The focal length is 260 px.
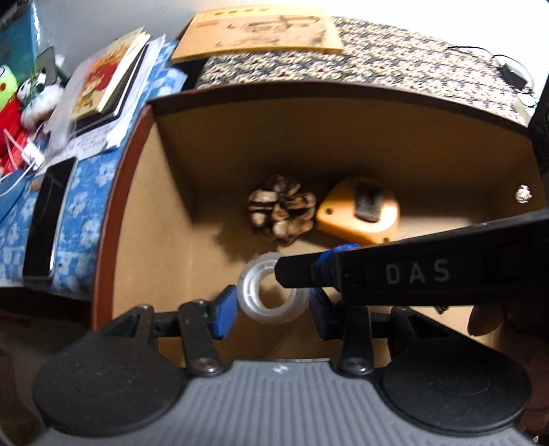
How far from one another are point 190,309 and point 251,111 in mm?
107

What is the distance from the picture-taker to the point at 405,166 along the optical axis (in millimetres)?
184

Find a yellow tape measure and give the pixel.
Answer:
(360, 211)

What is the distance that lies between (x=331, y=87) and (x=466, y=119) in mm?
101

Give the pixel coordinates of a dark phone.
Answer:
[47, 219]

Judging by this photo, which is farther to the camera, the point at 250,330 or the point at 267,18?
the point at 267,18

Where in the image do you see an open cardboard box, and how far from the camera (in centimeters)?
(116, 213), 9.7 centimeters

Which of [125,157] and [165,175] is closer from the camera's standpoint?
[125,157]

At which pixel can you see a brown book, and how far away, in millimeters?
[257,31], 304 millimeters

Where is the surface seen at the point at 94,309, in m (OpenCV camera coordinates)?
(-0.074, 0.032, 0.077)

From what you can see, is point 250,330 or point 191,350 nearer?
point 191,350

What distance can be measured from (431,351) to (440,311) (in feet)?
0.483

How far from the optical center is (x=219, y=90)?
0.382 ft

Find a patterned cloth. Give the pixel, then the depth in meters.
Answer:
[377,58], 0.300 meters

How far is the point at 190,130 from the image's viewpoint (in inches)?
5.47

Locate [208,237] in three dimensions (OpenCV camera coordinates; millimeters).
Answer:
(-59, 8, 198)

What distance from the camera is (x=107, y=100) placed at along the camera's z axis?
0.267 m

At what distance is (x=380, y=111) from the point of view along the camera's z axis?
0.134 meters

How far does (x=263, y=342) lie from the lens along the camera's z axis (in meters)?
0.172

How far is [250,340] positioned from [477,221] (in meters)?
0.243

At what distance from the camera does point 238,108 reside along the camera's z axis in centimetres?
12.9

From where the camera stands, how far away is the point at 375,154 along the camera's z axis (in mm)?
172

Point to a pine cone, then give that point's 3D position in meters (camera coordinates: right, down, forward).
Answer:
(281,214), at (0.000, -0.009, 0.171)
